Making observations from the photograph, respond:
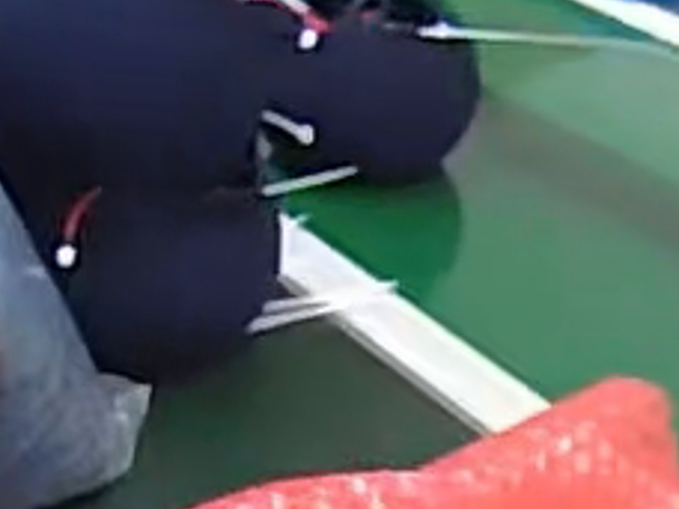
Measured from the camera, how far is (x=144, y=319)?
2.521 ft

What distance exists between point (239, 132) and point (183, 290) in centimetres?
7.6

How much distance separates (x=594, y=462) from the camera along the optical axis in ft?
2.093

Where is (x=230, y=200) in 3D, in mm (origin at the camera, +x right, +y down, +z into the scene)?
(-50, -25, 785)

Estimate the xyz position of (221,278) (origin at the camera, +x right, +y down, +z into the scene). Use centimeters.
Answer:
(-5.5, 1.1, 79.1)

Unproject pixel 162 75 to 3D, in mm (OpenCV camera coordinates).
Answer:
(-78, -78, 749)

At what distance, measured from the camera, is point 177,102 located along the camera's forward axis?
0.755 metres

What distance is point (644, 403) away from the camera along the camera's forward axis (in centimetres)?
65.1

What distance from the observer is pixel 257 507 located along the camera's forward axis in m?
0.608

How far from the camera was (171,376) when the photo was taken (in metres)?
0.780

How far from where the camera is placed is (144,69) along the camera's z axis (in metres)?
0.744

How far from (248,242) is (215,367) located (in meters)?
0.061

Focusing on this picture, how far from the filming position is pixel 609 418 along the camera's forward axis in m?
0.644

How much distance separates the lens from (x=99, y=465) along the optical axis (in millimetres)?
716
